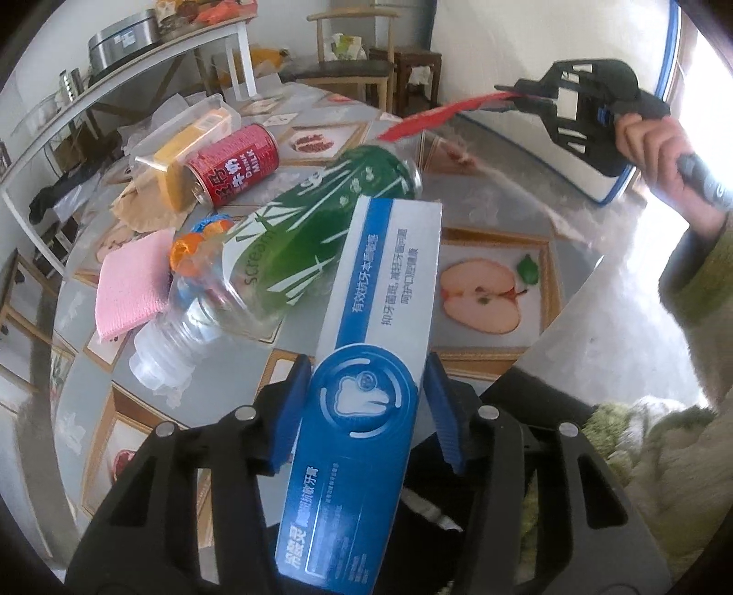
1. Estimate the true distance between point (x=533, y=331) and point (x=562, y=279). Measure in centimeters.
Somewhere around 6.6 centimeters.
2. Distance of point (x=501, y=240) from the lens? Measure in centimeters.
Maybe 23.1 centimeters.
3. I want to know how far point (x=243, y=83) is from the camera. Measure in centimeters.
The camera is 129.9 centimeters from point (x=243, y=83).
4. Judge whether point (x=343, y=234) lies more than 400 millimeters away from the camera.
No
